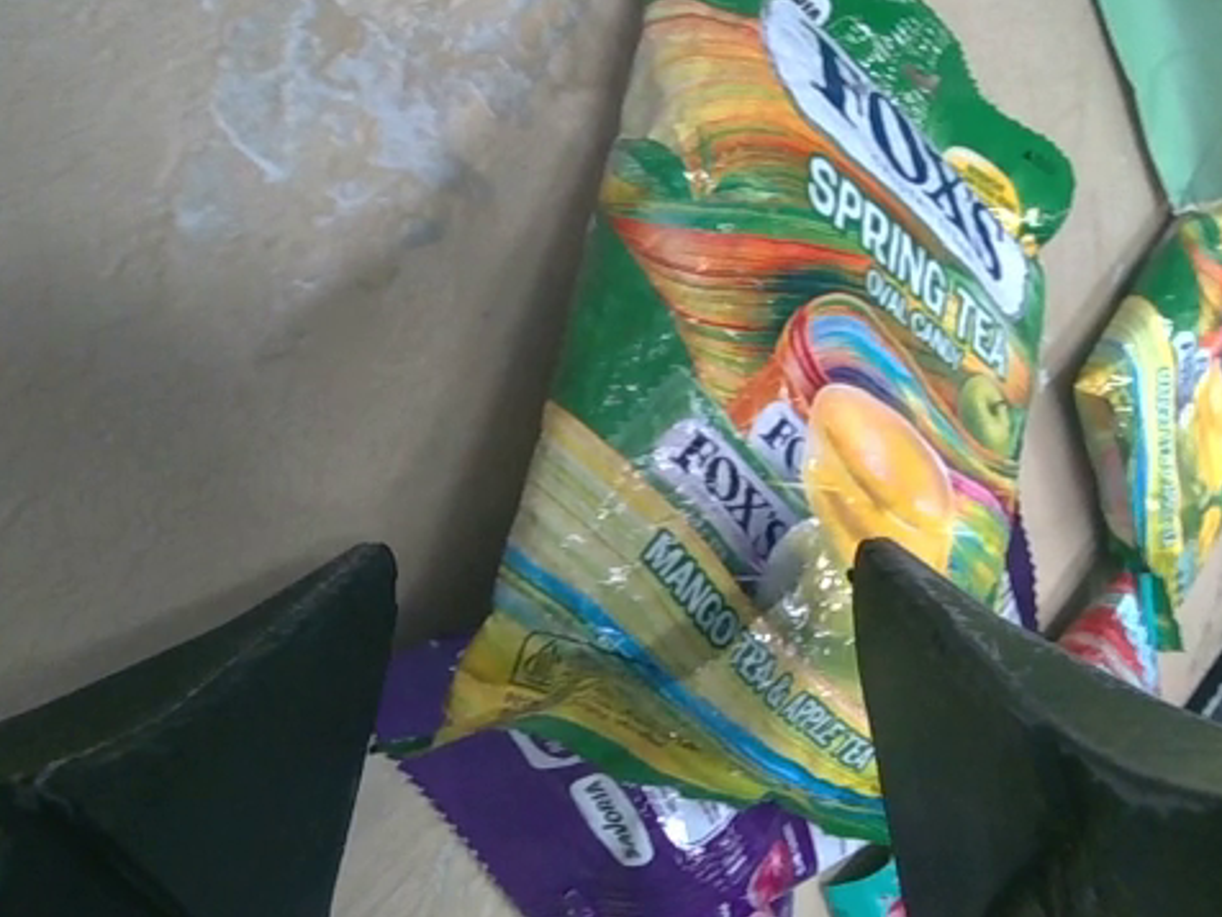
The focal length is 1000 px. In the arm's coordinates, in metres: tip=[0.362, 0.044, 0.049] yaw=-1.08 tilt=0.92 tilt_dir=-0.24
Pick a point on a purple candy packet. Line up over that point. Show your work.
Purple candy packet: pixel (655, 887)
Going straight down, the gripper lands at: (622, 564)
Gap right in the image ≈ 0.017 m
Gap up in the image ≈ -0.072 m
Image right, in the arm's axes = (cos(yaw), sin(yaw)) = (cos(-1.08), sin(-1.08)) = (0.471, -0.882)
Image up, in the arm's axes = (-sin(yaw), cos(yaw)) = (0.882, 0.471)
Move = gap right × image right + gap up × image up = 0.017 × (0.471, -0.882) + (-0.072) × (0.882, 0.471) = (-0.055, -0.049) m
Target = tip + move = (0.362, 0.044) + (-0.055, -0.049) = (0.307, -0.005) m
Length of the move = √((-0.055)² + (-0.049)²) = 0.074 m
Lined up to begin with (within 0.02 m)? 0.074 ≥ 0.02, so no
